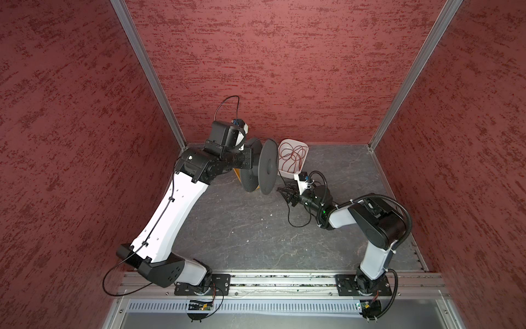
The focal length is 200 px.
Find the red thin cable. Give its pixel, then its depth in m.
(296, 153), 1.178 m
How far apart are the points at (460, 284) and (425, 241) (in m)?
0.178
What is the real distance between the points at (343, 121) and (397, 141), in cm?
29.3
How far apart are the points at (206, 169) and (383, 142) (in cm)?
110.5
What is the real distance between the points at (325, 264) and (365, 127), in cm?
79.6
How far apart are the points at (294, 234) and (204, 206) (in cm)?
45.0
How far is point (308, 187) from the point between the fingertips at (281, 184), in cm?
13.1
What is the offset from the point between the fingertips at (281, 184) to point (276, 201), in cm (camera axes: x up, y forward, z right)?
-9.8, 10.6, -2.0
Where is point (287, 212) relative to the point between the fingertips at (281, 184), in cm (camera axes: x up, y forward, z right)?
-14.3, 6.7, 3.4
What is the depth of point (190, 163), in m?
0.431
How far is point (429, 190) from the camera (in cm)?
82.9
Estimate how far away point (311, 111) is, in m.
1.080
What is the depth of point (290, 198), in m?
0.818
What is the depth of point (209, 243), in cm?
86.5
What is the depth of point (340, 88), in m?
0.971
